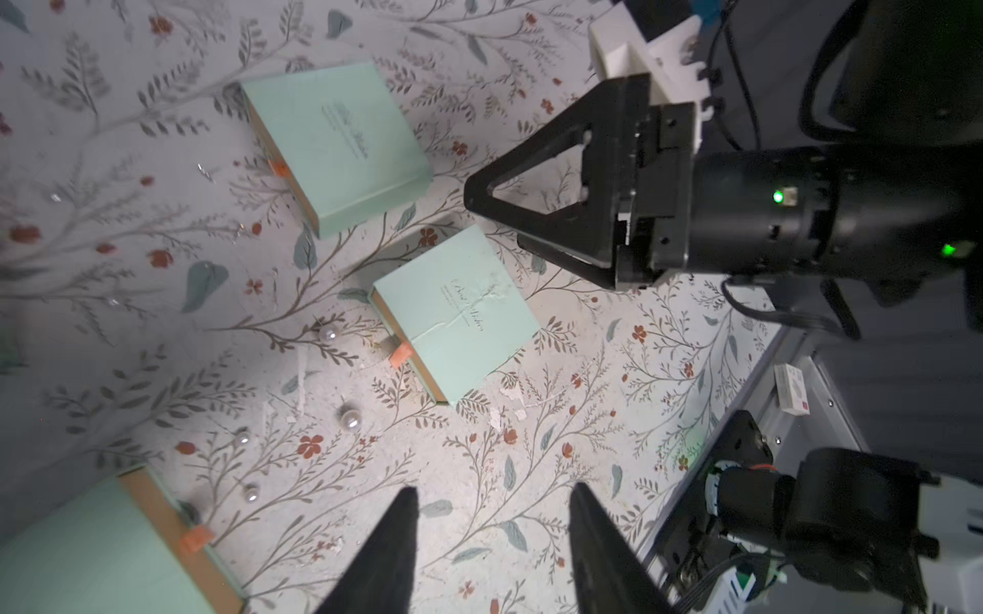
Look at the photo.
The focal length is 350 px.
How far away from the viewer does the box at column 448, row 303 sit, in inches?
9.4
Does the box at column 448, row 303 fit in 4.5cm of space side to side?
No.
